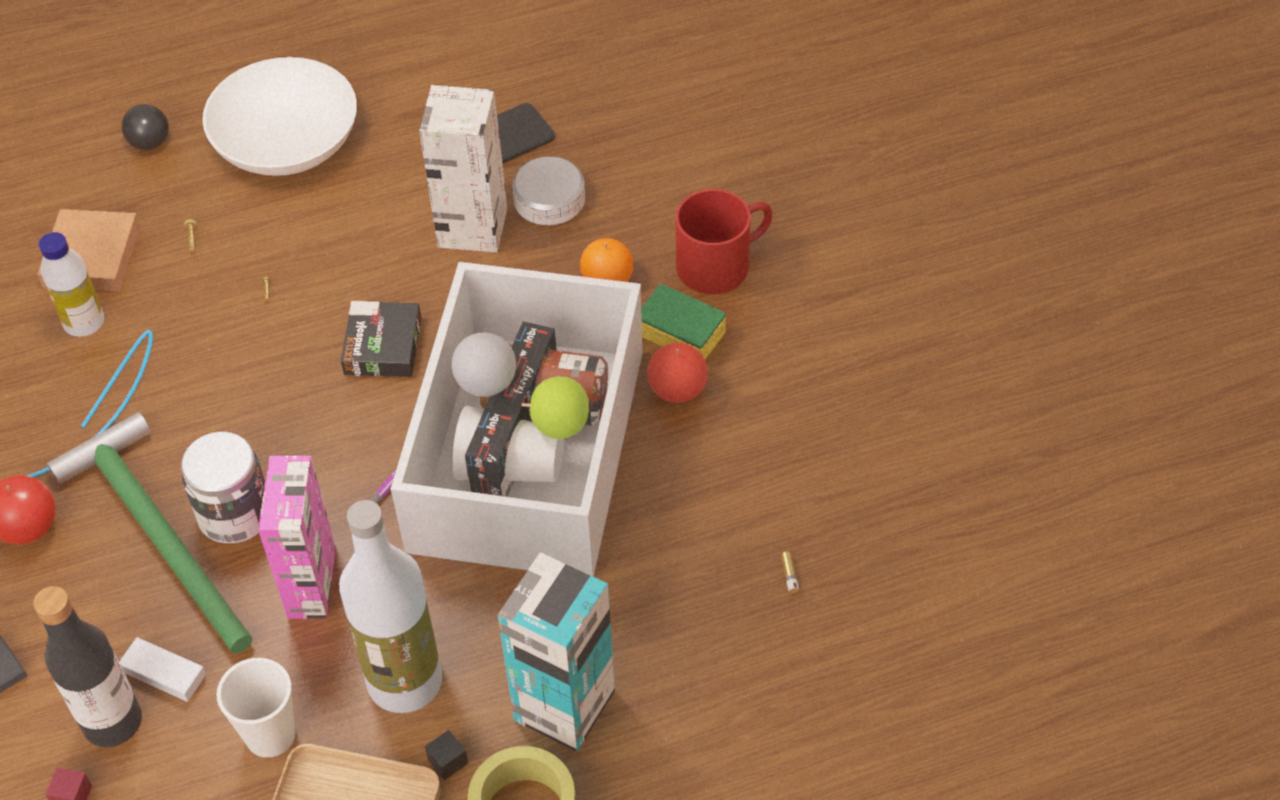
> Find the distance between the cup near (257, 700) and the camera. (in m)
roughly 1.92 m
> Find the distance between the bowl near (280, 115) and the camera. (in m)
roughly 2.43 m
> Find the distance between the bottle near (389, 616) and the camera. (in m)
roughly 1.79 m
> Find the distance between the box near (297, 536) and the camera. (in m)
roughly 1.88 m
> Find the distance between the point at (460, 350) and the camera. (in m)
roughly 2.03 m
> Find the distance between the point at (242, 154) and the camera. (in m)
roughly 2.38 m
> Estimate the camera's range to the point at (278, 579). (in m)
roughly 1.95 m
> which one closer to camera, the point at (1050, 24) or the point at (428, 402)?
the point at (428, 402)
